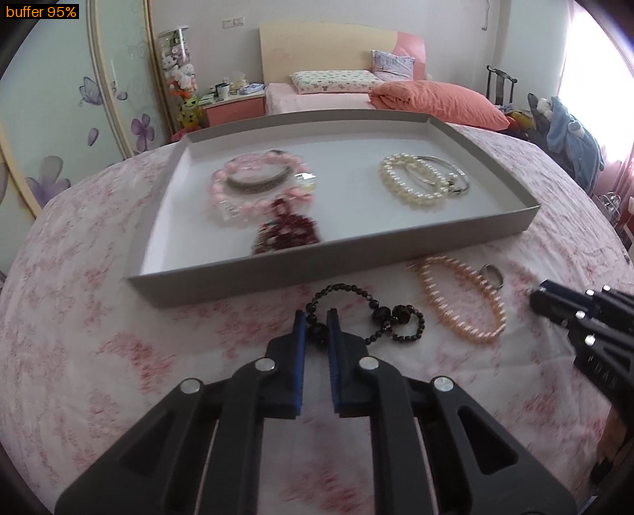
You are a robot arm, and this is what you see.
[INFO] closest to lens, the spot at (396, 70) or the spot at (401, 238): the spot at (401, 238)
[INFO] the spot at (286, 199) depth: 177mm
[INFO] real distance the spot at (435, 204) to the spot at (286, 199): 128mm
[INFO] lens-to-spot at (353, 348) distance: 90mm
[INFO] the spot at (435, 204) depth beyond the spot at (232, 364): 78mm
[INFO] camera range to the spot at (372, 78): 1438mm
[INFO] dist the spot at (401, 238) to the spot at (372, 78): 1918mm
